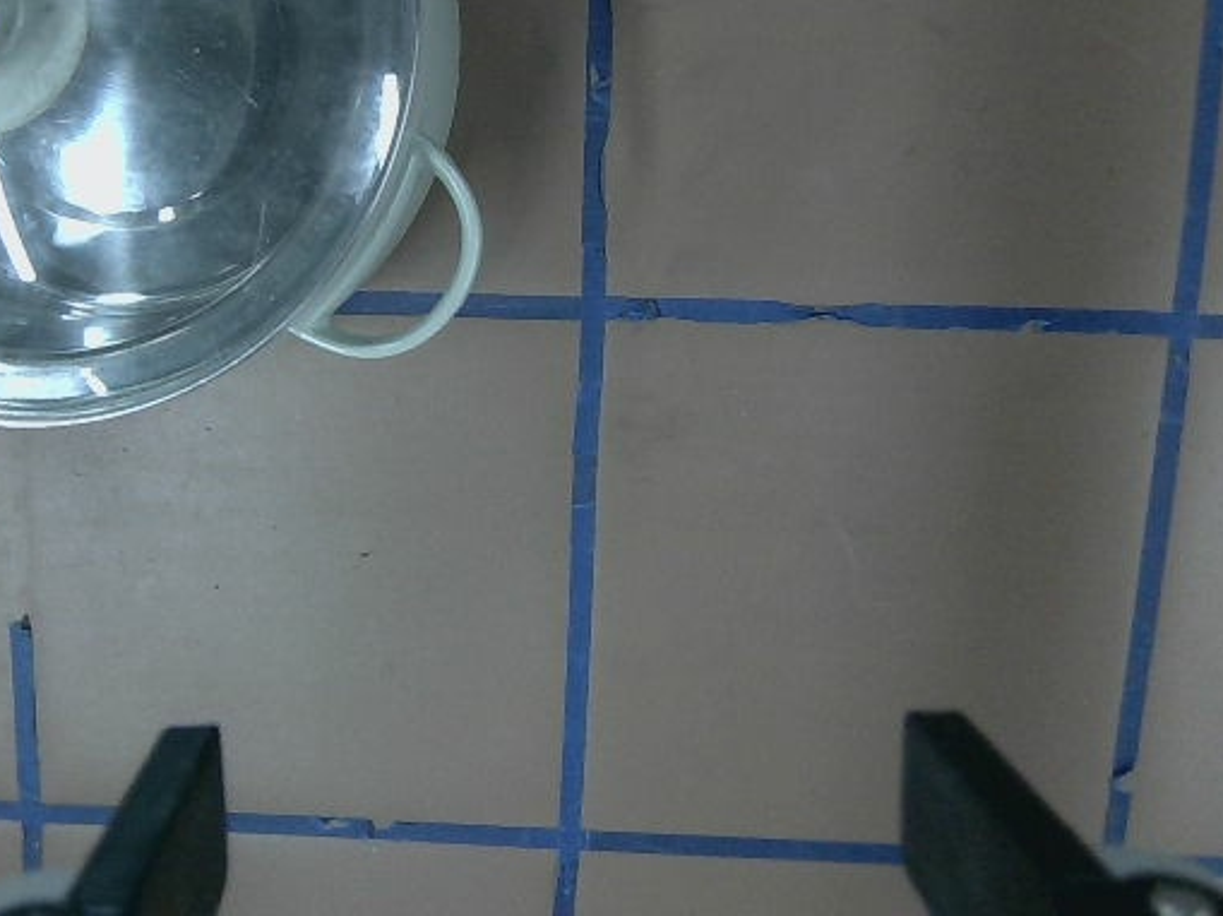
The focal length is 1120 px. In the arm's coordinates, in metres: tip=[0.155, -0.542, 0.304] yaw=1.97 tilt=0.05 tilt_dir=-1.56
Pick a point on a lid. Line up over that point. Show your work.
Lid: pixel (61, 27)
Where the gripper would land: (540, 410)
Gap right in the picture ~ -0.121 m
Gap up in the picture ~ 0.127 m
Picture right, in the arm's axes = (cos(yaw), sin(yaw)) = (cos(1.97), sin(1.97)) = (-0.389, 0.921)
Picture up, in the arm's axes = (-sin(yaw), cos(yaw)) = (-0.921, -0.389)
Move = gap right * picture right + gap up * picture up = -0.121 * (-0.389, 0.921) + 0.127 * (-0.921, -0.389) = (-0.070, -0.161) m
Target = tip + move = (0.155, -0.542) + (-0.070, -0.161) = (0.085, -0.703) m
Distance to move = sqrt((-0.070)**2 + (-0.161)**2) = 0.176 m
Lined up already (within 0.02 m)? 0.176 >= 0.02, so no
